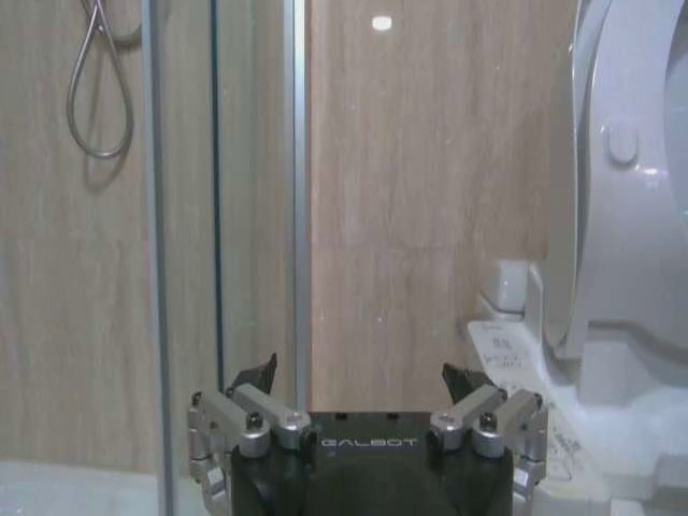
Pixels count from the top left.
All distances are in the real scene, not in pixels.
The point at (303, 290) and the point at (24, 487) sit about 78 centimeters from each other.
Between the point at (329, 114) and the point at (601, 62), the one closer to the camera is the point at (601, 62).
In this photo, of the point at (384, 52) and the point at (138, 323), the one closer to the camera is the point at (384, 52).
Of the point at (24, 487) and the point at (270, 46), the one nearer the lens is the point at (270, 46).
In this image, the depth of the point at (303, 290) is roughly 75 centimeters.
Measured in 3D, the distance from the point at (138, 323) to the point at (601, 62) is 98 centimeters.
The real-world distance between the point at (270, 46) and the point at (329, 114) is approximately 16 centimeters.
